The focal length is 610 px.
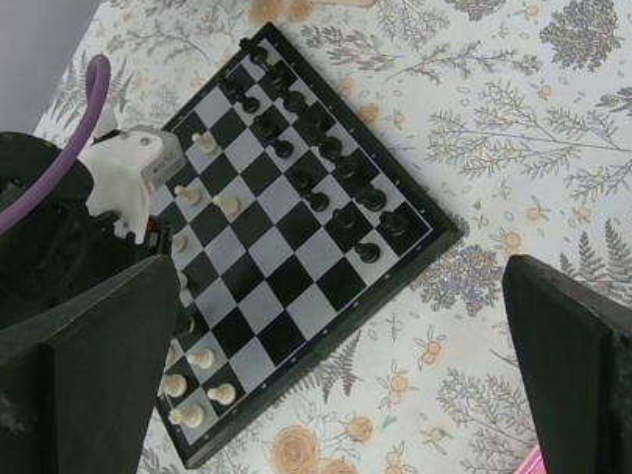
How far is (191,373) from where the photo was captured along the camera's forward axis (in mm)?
512

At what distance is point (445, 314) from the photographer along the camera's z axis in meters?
0.443

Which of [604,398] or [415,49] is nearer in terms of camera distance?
[604,398]

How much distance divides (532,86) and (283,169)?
0.211 metres

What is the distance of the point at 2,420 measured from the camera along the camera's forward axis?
0.262 feet

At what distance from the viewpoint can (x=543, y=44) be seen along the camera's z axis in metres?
0.455

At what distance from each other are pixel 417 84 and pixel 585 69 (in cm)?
13.1

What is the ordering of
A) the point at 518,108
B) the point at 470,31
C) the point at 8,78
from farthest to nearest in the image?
the point at 8,78, the point at 470,31, the point at 518,108

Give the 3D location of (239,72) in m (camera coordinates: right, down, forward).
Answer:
(-0.071, -0.154, 0.566)

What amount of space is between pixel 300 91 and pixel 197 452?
30.8cm

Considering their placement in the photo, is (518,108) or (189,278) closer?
(518,108)

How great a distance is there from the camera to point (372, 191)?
47.2cm

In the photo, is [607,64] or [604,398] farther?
[607,64]

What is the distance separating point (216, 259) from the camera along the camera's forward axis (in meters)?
0.527

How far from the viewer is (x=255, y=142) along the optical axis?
0.538 m

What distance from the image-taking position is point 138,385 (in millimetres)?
128

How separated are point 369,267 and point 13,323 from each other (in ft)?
0.780

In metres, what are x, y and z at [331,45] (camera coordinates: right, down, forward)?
(0.014, -0.174, 0.546)

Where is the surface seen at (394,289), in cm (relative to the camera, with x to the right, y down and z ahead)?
(5.8, 3.8, 45.3)

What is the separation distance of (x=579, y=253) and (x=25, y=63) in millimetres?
653

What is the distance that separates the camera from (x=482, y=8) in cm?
48.6

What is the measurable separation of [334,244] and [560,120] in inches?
7.59

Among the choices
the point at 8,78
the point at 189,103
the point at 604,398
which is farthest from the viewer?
the point at 8,78
